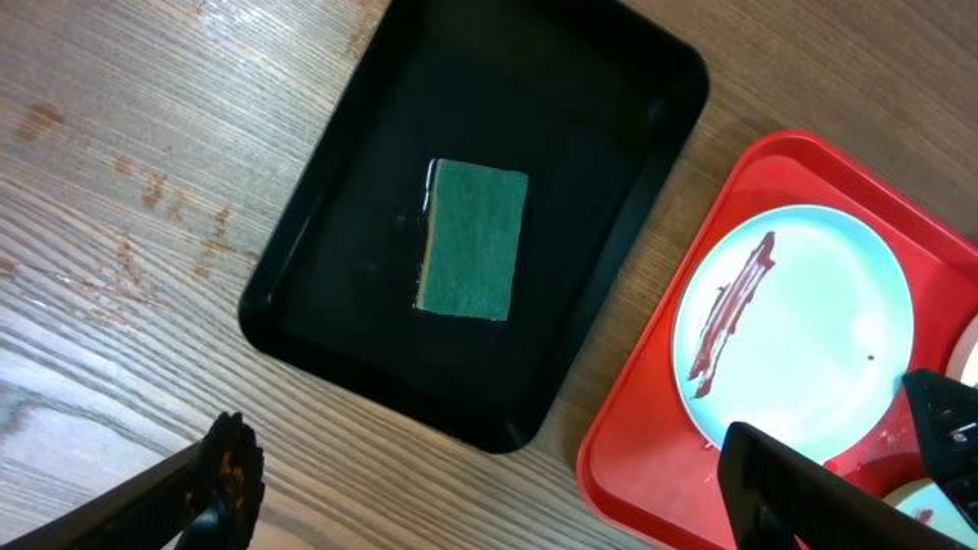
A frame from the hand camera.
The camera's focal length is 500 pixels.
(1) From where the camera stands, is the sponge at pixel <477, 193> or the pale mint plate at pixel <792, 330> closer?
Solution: sponge
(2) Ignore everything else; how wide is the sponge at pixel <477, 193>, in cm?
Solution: 5.3
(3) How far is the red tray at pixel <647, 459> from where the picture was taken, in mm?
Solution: 351
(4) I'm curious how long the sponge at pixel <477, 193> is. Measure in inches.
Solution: 3.4
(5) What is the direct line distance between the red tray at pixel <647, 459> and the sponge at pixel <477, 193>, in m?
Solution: 0.223
